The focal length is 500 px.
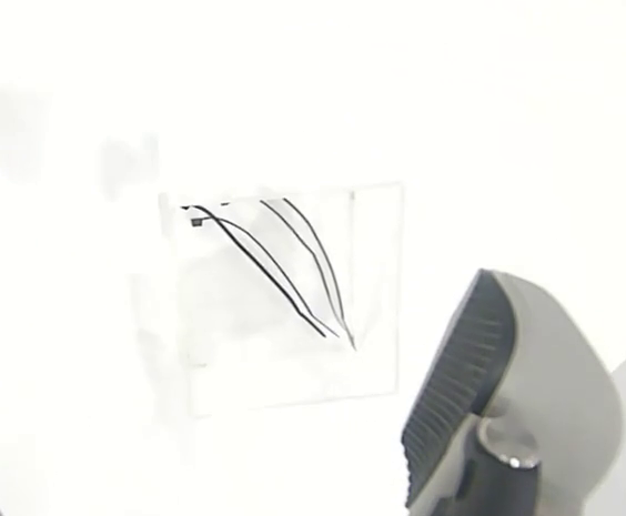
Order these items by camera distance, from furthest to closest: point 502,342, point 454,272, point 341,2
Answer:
point 454,272 > point 341,2 > point 502,342

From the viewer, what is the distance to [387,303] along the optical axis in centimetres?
26.2

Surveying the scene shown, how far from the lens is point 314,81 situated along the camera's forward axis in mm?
223

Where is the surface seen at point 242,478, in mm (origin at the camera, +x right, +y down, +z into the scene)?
(-40, 119, 261)

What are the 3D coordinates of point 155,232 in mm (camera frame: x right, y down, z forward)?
(-73, -11, 216)

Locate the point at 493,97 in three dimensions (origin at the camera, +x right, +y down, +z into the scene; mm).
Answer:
(77, -73, 252)

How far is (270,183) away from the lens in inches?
8.97

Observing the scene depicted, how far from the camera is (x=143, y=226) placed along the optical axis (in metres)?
0.214

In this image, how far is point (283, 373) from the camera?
0.831ft

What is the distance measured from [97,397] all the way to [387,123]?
0.622 ft

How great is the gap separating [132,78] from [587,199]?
0.227 meters

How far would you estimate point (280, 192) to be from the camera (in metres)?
0.230

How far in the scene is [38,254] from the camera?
0.201 metres

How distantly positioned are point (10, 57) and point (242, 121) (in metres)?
0.100

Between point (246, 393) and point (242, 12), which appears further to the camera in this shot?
point (246, 393)

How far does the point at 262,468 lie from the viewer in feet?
0.862

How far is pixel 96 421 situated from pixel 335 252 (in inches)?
5.71

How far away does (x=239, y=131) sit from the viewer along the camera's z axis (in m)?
0.218

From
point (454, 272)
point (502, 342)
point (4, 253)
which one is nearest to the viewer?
point (502, 342)

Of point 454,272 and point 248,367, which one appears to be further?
point 454,272

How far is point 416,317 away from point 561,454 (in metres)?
0.180

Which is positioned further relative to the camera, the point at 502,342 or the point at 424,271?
the point at 424,271

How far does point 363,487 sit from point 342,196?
6.46 inches
